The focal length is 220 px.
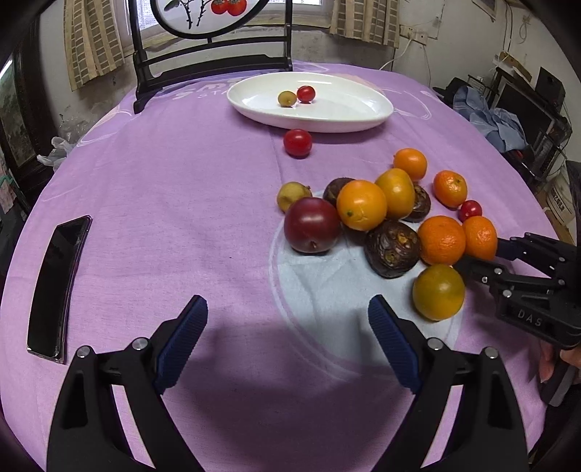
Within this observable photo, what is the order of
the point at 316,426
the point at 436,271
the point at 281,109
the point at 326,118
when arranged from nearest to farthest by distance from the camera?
the point at 316,426, the point at 436,271, the point at 326,118, the point at 281,109

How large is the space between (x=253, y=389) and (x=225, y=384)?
0.055ft

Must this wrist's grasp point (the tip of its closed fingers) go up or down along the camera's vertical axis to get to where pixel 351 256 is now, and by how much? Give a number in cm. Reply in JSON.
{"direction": "up", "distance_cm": 2.2}

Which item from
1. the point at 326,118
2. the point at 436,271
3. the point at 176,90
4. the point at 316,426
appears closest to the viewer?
the point at 316,426

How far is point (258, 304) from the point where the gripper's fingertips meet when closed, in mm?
21

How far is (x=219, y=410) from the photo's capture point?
0.321ft

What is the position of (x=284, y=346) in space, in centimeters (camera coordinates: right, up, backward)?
(-0.2, -6.4, -12.3)

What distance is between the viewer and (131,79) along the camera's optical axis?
0.708 m

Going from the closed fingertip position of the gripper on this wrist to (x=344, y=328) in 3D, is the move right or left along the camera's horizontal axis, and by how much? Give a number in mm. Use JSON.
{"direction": "right", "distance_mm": 36}

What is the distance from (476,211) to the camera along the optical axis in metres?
0.167

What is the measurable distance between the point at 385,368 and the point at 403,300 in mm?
51

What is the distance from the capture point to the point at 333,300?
14.1 cm

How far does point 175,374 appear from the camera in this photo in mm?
67

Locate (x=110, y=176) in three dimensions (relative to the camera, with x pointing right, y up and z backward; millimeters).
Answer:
(-224, 80, -210)

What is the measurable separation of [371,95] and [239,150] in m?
0.266

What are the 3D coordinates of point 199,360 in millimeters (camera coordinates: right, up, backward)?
(-54, -74, -115)

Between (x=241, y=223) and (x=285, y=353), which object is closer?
(x=285, y=353)

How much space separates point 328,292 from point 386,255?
0.047 metres

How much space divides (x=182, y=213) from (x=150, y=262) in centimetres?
5.2

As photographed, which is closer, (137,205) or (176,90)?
(137,205)

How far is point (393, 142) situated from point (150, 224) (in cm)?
30.7

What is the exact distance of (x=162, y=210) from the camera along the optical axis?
181 millimetres

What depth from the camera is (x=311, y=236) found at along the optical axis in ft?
0.461

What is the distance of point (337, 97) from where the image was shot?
0.333 m

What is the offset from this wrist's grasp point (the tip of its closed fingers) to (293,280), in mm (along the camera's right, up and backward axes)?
(5, 7, -18)

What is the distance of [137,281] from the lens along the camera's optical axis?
14.2 cm

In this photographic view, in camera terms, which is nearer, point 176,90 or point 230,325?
point 230,325
